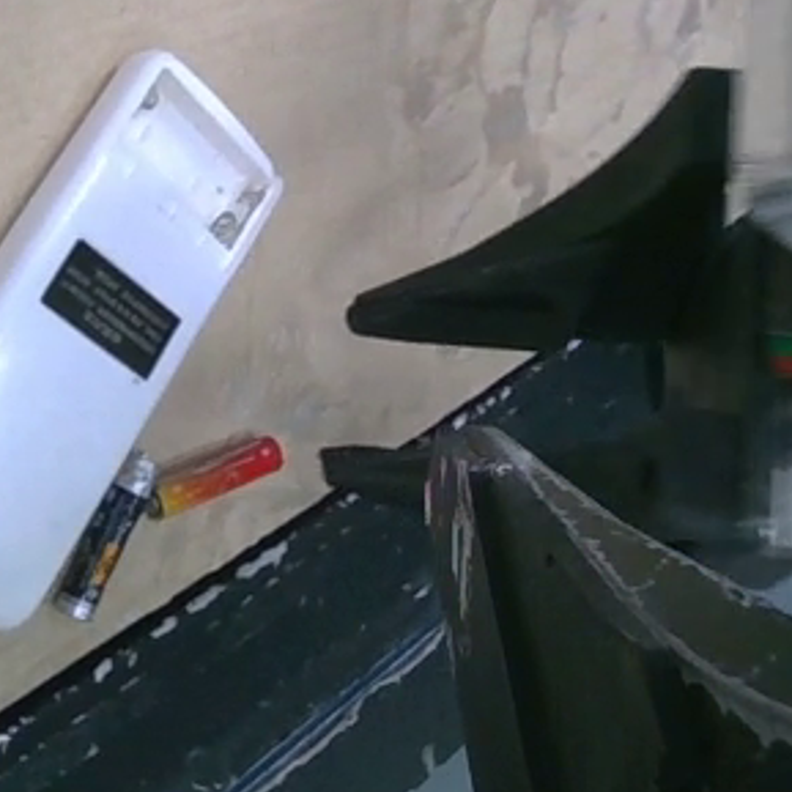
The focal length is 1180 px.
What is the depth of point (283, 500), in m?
0.340
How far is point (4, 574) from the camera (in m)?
0.256
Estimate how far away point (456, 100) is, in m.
0.373
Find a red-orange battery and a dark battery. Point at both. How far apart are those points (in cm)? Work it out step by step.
Red-orange battery: pixel (237, 461), depth ≈ 31.4 cm
Dark battery: pixel (124, 502), depth ≈ 29.0 cm
Offset in the image plane ≈ 2.8 cm
Depth offset = 31.4 − 29.0 = 2.4 cm
Total distance = √(offset in the image plane² + depth offset²) = √(2.8² + 2.4²) = 3.7 cm
